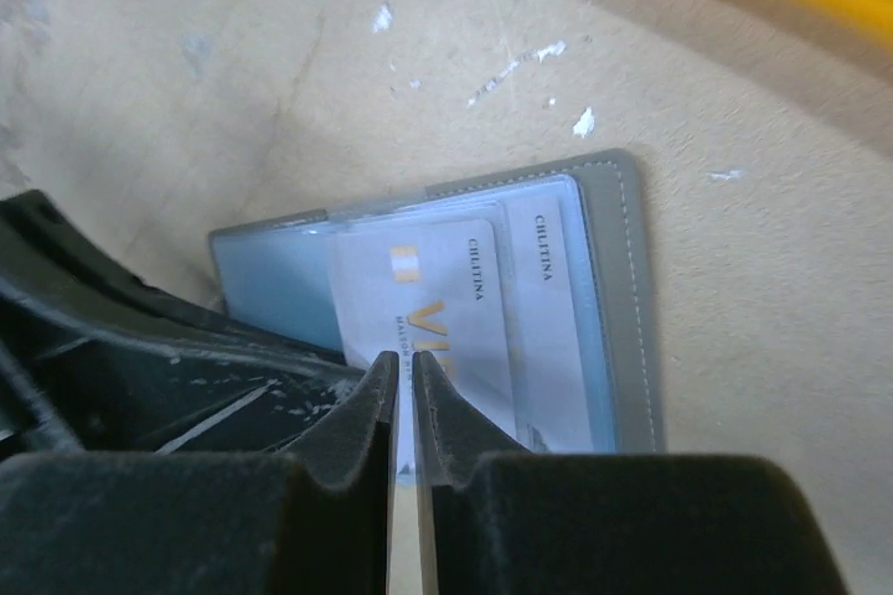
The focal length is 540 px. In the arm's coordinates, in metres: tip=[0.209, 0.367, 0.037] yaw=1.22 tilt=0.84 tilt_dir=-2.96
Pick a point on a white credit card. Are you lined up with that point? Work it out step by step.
White credit card: at (439, 291)
Spot straight below the gripper: (435, 344)
Offset right in the picture ~ 0.001 m
Offset up in the picture ~ 0.016 m
Picture right, in the arm's axes = (cos(yaw), sin(yaw)) = (cos(1.22), sin(1.22)) = (0.344, 0.939)
Picture up, in the arm's axes = (-sin(yaw), cos(yaw)) = (-0.939, 0.344)
Move = offset right * picture right + offset up * picture up = 0.001 * (0.344, 0.939) + 0.016 * (-0.939, 0.344) = (-0.015, 0.006) m
Target = tip + move = (0.209, 0.367) + (-0.015, 0.006) = (0.194, 0.373) m
Length of the move = sqrt((-0.015)**2 + 0.006**2) = 0.016 m
Lined up (within 0.02 m)? 0.016 < 0.02, so yes
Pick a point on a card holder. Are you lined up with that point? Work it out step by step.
Card holder: at (625, 310)
Spot straight below the gripper: (435, 344)
Offset right in the picture ~ 0.052 m
Offset up in the picture ~ 0.014 m
Picture right, in the arm's axes = (cos(yaw), sin(yaw)) = (cos(1.22), sin(1.22)) = (0.344, 0.939)
Picture up, in the arm's axes = (-sin(yaw), cos(yaw)) = (-0.939, 0.344)
Move = offset right * picture right + offset up * picture up = 0.052 * (0.344, 0.939) + 0.014 * (-0.939, 0.344) = (0.005, 0.054) m
Target = tip + move = (0.209, 0.367) + (0.005, 0.054) = (0.214, 0.421) m
Length of the move = sqrt(0.005**2 + 0.054**2) = 0.054 m
Lined up (within 0.02 m)? 0.054 >= 0.02, so no
